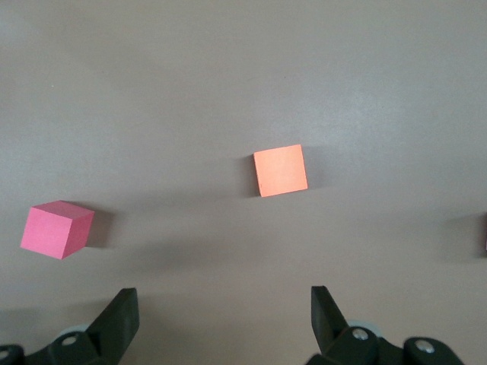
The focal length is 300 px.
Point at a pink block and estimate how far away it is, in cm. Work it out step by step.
Position in the image: (56, 231)
Endpoints: (49, 256), (65, 202)
Span in pixels = √((65 − 49)² + (256 − 202)²) = 56 px
Actual span ≈ 8.0 cm
Distance = focal length × actual span ÷ span in pixels = 300 × 8.0 ÷ 56 = 42.9 cm
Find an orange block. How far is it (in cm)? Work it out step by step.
Position in the image: (279, 166)
Endpoints: (257, 174), (304, 166)
Span in pixels = √((304 − 257)² + (174 − 166)²) = 48 px
Actual span ≈ 6.1 cm
Distance = focal length × actual span ÷ span in pixels = 300 × 6.1 ÷ 48 = 38.1 cm
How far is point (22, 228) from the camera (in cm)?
45.7
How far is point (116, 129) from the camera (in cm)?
44.2
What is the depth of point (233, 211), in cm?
44.7
